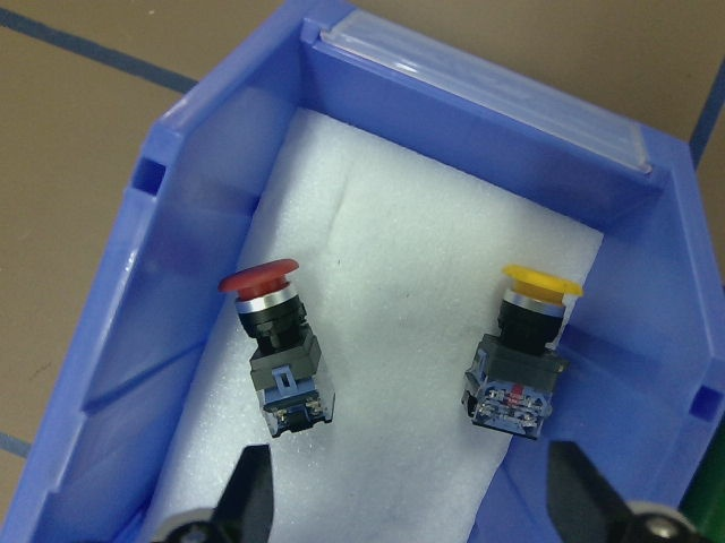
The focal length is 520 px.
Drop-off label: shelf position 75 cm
Could you tell me how far apart the red button at (278, 345) and the yellow button at (523, 356) really are? Answer in metres.
0.115 m
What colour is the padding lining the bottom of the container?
The padding is white.
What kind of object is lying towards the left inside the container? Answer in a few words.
A red push button switch
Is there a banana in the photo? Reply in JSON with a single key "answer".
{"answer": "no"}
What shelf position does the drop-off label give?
The label gives a shelf position of 75 cm.
Depth of the yellow button at (523, 356) from the viewer? Answer in metres.
0.245 m
The blue bin at (148, 294): less than 0.1 m from camera? Answer yes or no.
no
